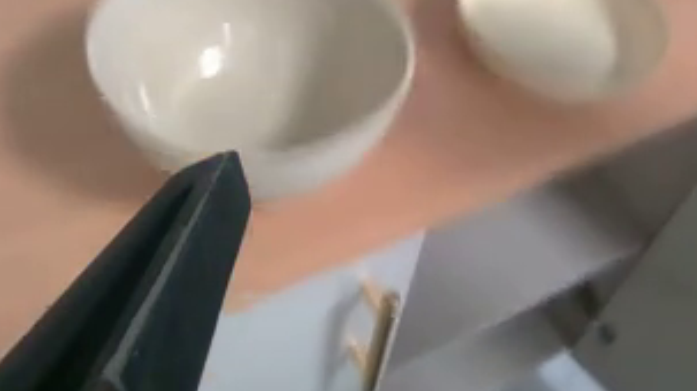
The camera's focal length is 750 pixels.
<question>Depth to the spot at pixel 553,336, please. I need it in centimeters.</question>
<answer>I'd say 102.6 centimeters.</answer>
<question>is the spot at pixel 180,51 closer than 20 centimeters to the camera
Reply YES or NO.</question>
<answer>NO</answer>
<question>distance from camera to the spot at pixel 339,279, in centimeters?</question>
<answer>Somewhere near 43.7 centimeters.</answer>
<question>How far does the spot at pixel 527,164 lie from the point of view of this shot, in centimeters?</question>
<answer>About 42.0 centimeters from the camera.</answer>
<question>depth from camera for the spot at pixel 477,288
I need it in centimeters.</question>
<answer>Somewhere near 76.5 centimeters.</answer>
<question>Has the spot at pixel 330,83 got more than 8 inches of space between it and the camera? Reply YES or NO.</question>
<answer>YES</answer>
